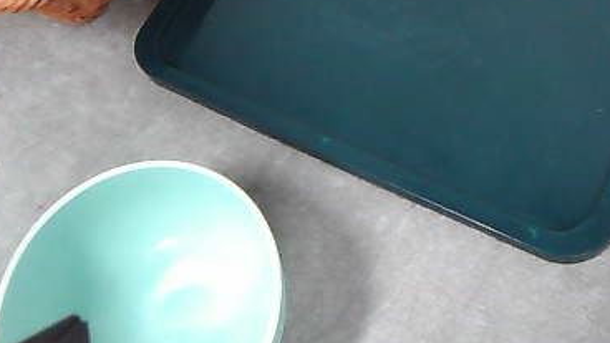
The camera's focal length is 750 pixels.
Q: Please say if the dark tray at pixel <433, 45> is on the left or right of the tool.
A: right
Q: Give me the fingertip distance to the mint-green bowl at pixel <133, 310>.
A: about 24.8 cm
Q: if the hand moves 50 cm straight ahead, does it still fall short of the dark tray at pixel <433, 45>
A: no
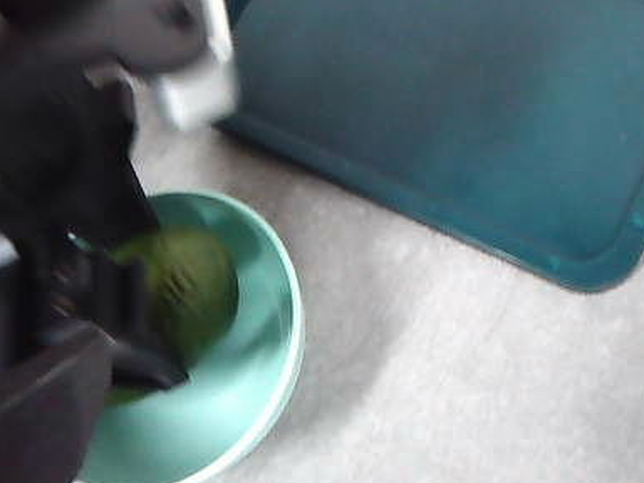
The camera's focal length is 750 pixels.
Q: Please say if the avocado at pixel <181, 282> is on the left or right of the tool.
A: left
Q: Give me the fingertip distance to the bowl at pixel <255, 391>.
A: about 22.7 cm
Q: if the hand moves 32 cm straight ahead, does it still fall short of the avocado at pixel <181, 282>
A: no
